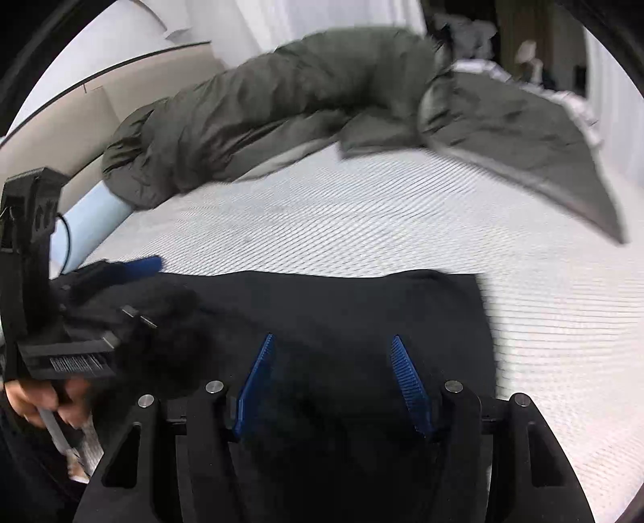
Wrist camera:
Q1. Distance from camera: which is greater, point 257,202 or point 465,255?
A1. Point 257,202

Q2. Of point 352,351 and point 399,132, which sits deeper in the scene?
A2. Point 399,132

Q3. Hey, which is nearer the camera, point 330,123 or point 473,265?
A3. Point 473,265

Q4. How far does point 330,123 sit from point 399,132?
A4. ~0.19 meters

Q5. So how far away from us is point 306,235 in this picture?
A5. ~0.34 meters

